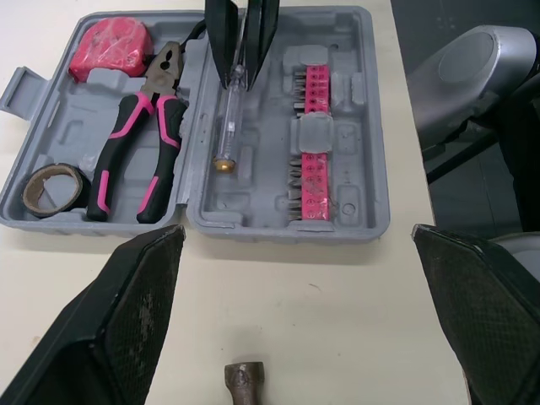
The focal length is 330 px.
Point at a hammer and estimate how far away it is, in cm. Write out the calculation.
Location: (245, 377)
Endpoints: (225, 383), (262, 383)
Size in the image = 262 - 225 = 37 px
True size ~ 2.0 cm
Distance = focal length * true size / size in the image = 330 * 2.0 / 37 = 17.8 cm
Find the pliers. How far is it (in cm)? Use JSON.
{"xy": [156, 94], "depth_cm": 24.5}
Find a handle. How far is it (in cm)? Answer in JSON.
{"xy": [136, 107], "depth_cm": 23.2}
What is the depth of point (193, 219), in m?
0.195
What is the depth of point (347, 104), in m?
0.234
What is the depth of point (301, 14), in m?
0.265
